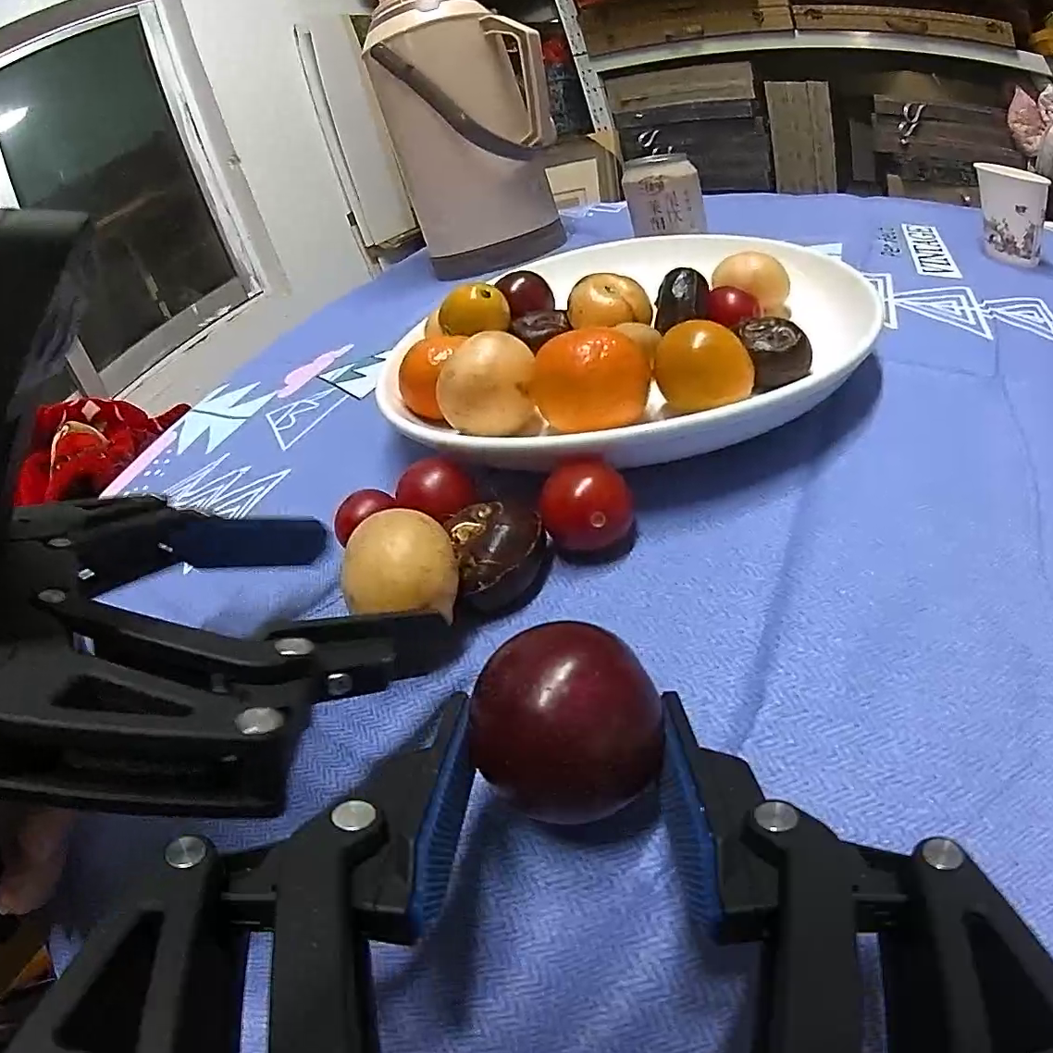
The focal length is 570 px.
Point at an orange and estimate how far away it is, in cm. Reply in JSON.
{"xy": [594, 378], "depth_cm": 19.9}
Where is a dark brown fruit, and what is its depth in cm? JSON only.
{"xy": [779, 345], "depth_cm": 20.8}
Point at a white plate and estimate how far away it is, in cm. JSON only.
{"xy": [840, 312], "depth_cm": 23.7}
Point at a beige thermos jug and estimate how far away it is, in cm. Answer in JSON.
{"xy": [470, 141], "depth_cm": 42.8}
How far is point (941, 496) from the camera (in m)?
0.164
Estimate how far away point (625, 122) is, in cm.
113.7
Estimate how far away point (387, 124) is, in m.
0.446
